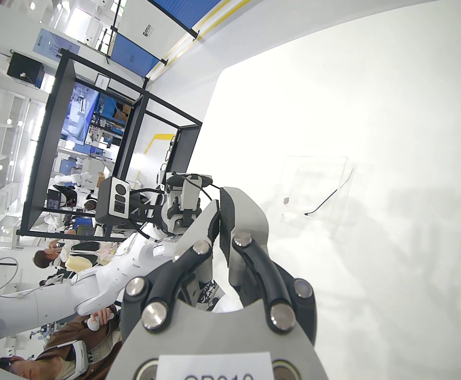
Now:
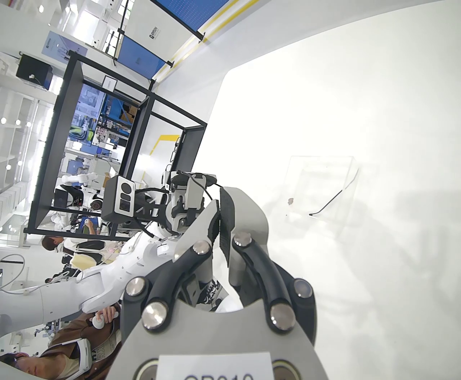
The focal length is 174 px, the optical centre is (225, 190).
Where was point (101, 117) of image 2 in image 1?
[93, 115]
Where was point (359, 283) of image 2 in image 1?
[354, 281]
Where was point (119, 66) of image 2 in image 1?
[112, 63]
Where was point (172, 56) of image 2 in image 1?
[166, 54]
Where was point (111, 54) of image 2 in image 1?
[104, 51]
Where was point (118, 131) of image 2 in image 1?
[111, 129]
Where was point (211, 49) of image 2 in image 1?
[206, 47]
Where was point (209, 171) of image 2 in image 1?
[204, 171]
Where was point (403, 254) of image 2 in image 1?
[397, 252]
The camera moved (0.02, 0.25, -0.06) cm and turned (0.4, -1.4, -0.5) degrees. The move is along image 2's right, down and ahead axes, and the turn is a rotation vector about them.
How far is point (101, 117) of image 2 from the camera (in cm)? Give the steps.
Match in image 1: (93, 115)
Lens distortion: too large to triangulate
Depth ≈ 414.0 cm
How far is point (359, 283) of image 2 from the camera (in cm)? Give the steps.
Match in image 1: (354, 281)
Lens distortion: too large to triangulate
Depth ≈ 21.7 cm
